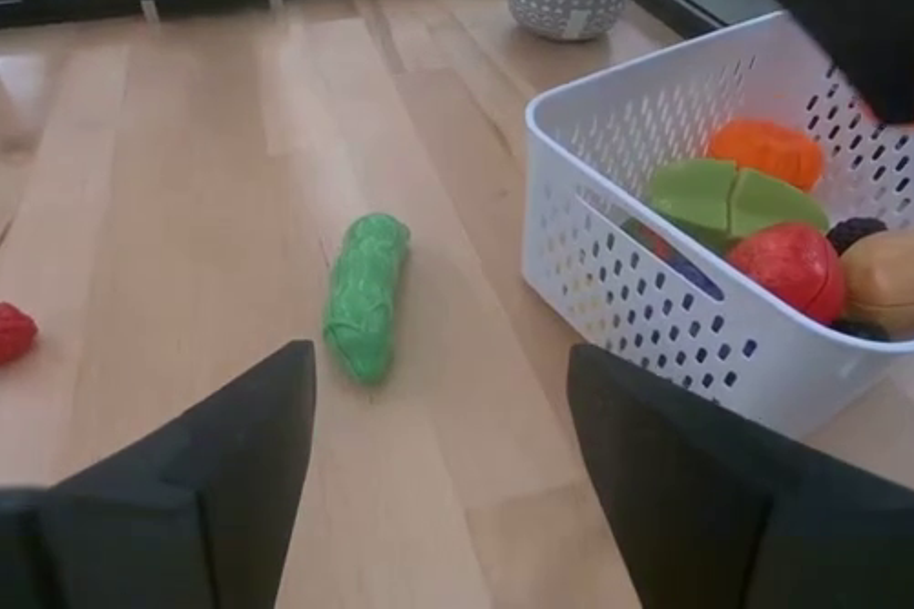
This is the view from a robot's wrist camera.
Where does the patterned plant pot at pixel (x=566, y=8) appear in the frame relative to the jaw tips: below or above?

Above

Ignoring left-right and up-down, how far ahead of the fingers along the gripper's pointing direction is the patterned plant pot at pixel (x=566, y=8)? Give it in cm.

37.9 cm

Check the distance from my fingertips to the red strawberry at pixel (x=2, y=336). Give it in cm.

22.4 cm

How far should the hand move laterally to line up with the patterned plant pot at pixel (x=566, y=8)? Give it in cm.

Right by 11.7 cm

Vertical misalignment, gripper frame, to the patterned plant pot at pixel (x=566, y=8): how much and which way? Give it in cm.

Up by 8.8 cm

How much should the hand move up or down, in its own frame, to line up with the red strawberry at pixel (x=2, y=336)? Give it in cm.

Down by 5.6 cm

